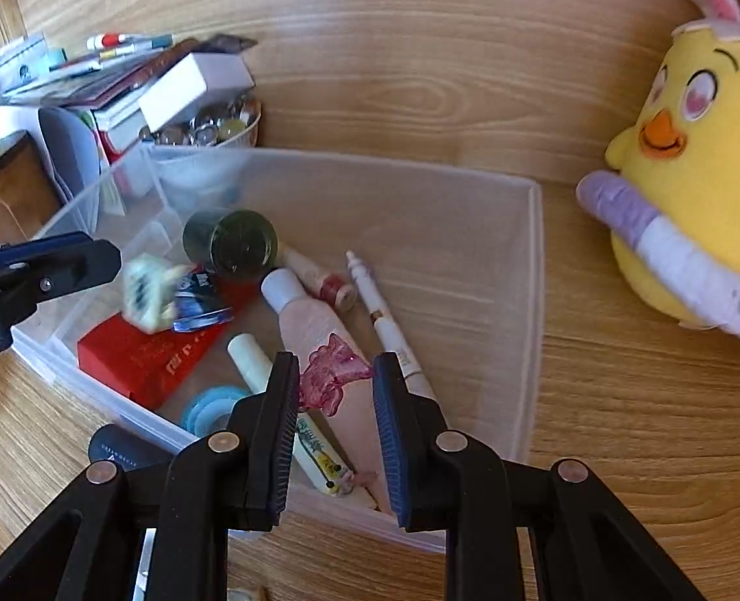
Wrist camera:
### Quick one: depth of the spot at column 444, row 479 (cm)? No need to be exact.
7 centimeters

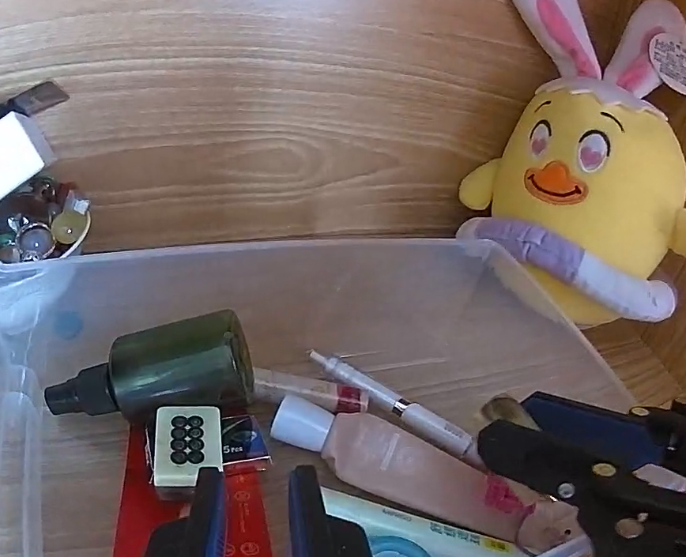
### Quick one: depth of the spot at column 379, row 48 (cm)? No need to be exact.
31 centimeters

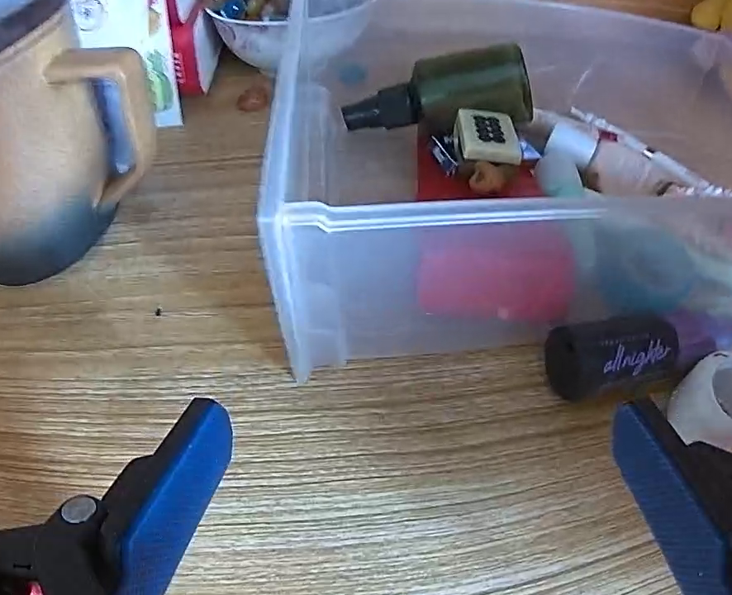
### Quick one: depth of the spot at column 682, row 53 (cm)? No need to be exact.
23 centimeters

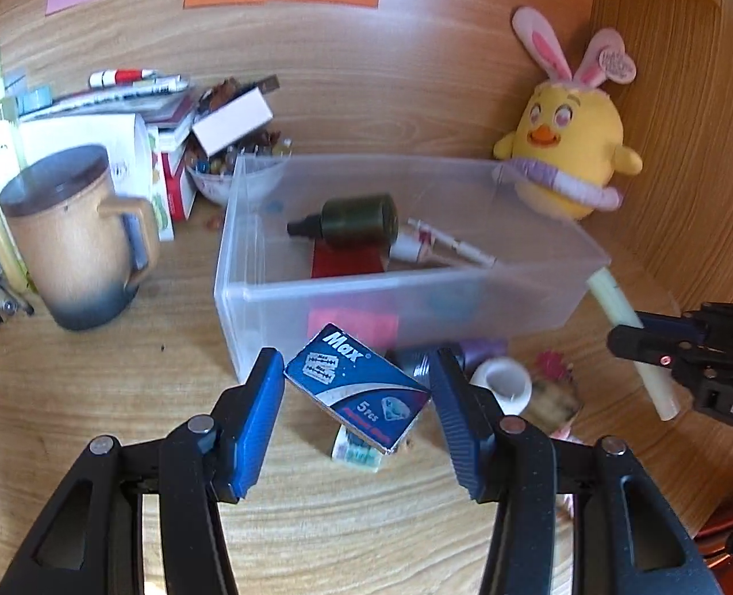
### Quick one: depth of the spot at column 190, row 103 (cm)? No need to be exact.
26 centimeters

